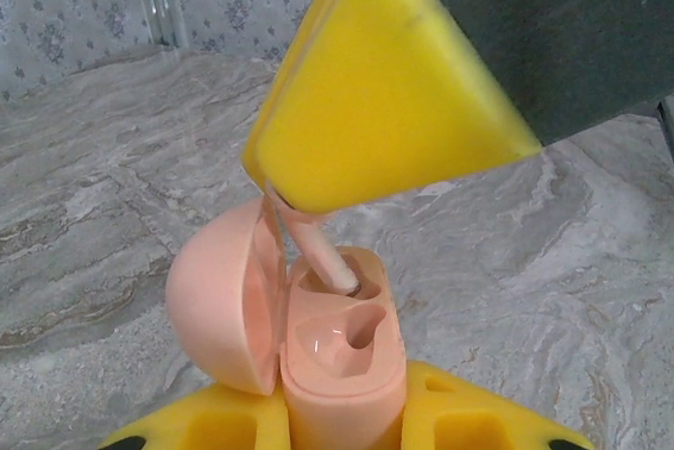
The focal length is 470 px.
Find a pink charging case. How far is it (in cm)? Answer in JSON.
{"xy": [246, 319], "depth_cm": 6.9}
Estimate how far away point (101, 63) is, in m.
0.637
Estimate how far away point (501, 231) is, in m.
0.355
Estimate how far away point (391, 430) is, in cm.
7.0
